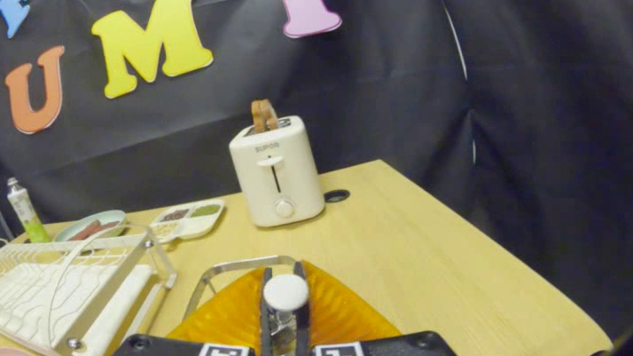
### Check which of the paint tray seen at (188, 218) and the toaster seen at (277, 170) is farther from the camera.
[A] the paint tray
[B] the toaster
A

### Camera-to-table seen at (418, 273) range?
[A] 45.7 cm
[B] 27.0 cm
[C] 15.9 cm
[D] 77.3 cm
B

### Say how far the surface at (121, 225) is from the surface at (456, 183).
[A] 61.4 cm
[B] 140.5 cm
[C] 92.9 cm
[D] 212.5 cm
C

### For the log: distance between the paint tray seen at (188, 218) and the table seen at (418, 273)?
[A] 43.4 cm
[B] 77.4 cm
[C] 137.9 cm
A

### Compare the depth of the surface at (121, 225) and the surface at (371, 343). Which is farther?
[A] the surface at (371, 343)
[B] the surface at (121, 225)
B

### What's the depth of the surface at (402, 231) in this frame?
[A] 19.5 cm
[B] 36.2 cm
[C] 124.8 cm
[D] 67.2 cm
B

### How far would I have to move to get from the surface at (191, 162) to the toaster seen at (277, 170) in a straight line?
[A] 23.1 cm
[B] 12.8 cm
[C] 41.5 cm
C

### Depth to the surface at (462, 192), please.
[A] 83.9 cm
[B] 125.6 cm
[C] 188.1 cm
A

